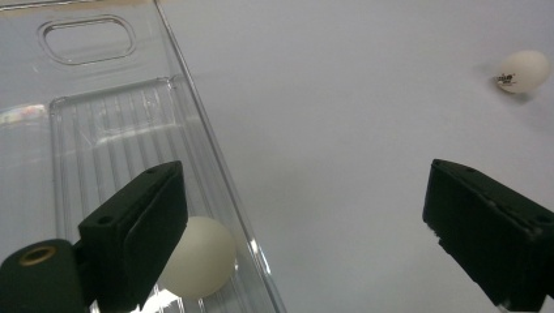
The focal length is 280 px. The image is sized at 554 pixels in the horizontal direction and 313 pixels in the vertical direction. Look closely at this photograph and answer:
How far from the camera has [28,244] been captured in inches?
6.40

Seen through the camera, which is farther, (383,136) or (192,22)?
(192,22)

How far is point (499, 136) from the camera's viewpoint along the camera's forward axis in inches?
9.82

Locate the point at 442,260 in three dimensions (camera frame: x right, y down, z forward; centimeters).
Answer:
(10.9, 6.8, 18.4)

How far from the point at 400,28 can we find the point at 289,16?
0.130m

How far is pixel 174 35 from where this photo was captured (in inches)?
10.50

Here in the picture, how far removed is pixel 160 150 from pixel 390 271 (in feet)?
0.574

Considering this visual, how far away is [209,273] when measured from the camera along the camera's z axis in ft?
0.444

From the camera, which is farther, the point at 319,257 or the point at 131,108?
the point at 131,108

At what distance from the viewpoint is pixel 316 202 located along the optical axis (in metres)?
0.195

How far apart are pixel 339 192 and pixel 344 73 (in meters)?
0.127

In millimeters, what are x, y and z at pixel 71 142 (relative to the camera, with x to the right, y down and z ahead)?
(-145, -9, 199)

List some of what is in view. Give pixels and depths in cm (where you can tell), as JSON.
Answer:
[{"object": "clear plastic box", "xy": [85, 131]}, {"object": "ball", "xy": [523, 71], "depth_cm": 25.9}]

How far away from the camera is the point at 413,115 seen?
0.824 ft

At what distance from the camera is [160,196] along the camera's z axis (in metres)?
0.073

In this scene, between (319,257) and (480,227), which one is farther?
(319,257)

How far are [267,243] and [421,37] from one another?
0.294 metres

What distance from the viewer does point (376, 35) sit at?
311mm
